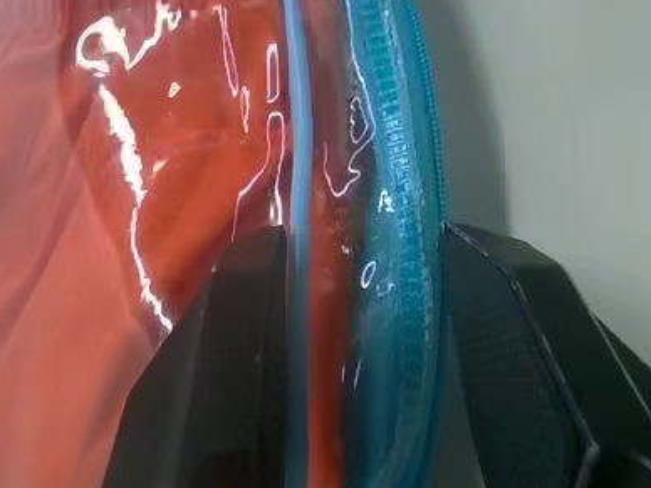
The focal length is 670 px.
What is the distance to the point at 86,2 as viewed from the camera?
145mm

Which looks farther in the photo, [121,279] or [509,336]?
[121,279]

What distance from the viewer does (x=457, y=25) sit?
13.5cm

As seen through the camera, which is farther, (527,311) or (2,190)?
(2,190)

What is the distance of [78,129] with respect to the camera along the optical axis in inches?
5.33

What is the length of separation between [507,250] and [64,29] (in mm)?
114

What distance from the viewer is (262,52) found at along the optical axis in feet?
0.395

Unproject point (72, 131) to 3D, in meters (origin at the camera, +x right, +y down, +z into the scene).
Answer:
(-0.054, -0.024, 0.136)

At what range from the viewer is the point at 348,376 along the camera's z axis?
99 mm

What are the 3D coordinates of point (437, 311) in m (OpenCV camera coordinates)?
(0.016, 0.010, 0.098)

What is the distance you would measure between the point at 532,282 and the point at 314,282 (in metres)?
0.036

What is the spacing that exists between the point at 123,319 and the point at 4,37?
85 mm

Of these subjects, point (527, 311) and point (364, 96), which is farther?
point (364, 96)

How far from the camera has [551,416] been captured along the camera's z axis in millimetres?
65

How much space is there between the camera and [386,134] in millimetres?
105

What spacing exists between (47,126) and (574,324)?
0.382 feet

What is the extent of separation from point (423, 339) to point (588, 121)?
5.3 centimetres

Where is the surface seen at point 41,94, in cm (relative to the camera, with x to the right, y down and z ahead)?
(-6.4, -3.4, 14.3)

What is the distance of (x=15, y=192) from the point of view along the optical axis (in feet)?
0.470

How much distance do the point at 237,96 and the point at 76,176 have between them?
4.0cm

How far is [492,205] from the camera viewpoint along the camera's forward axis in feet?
0.387
